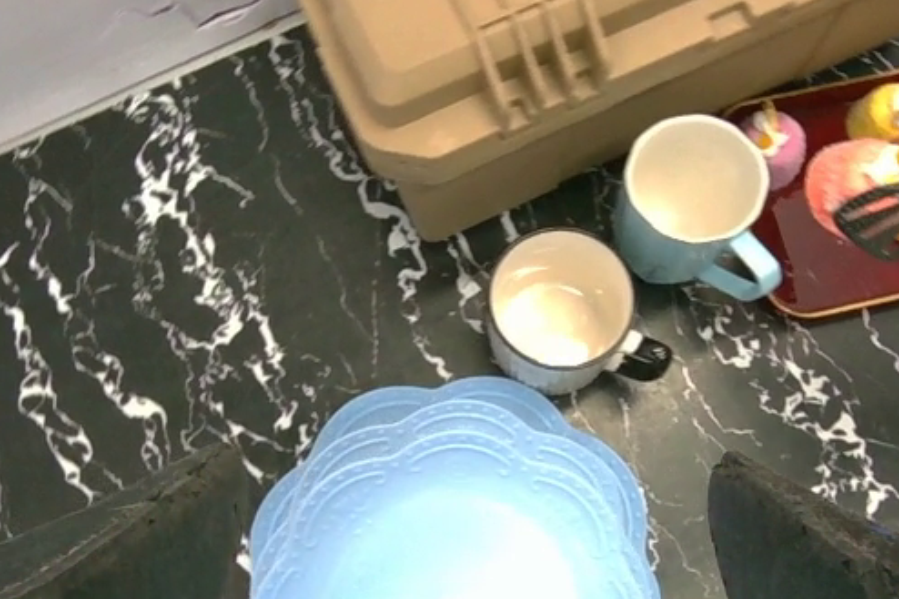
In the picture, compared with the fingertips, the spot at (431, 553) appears lower.
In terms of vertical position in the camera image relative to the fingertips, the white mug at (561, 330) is further up.
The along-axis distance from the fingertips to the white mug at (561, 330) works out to 22.9 cm.
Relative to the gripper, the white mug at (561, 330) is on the right.
